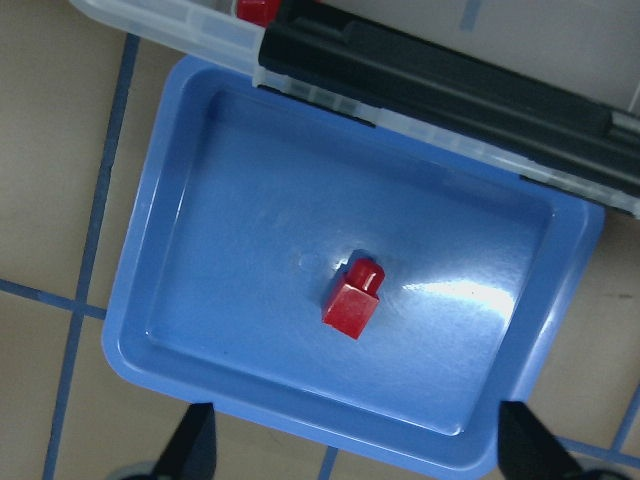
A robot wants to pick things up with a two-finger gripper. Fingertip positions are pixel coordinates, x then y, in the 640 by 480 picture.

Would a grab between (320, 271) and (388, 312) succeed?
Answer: Yes

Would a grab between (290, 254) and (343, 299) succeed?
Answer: No

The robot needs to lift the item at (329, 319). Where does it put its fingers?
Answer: [[325, 276], [384, 306]]

